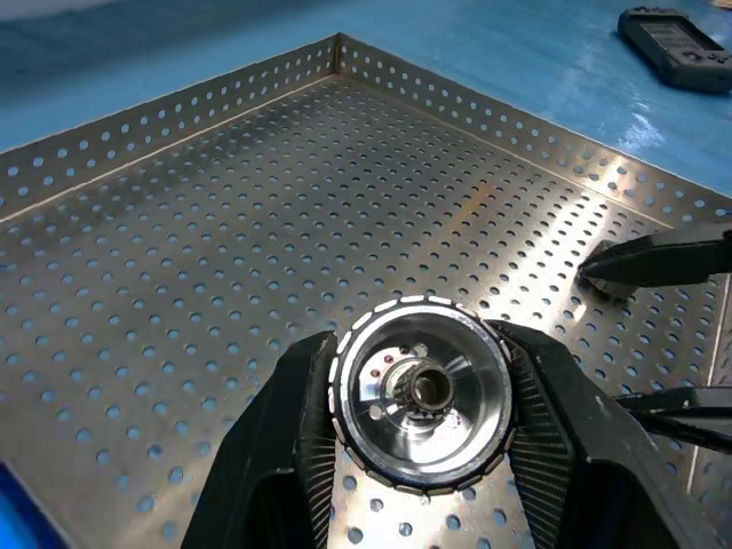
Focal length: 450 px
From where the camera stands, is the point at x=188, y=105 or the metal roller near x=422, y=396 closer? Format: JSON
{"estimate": "metal roller near x=422, y=396"}

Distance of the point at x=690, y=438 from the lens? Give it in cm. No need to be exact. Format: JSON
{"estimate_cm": 17}

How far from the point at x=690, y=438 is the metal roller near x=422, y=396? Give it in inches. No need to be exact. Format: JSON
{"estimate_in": 6}

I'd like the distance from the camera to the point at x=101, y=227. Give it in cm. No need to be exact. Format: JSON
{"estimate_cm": 28}

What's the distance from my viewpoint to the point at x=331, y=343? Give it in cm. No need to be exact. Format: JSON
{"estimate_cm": 9}

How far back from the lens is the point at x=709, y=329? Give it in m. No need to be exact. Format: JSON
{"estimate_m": 0.28}

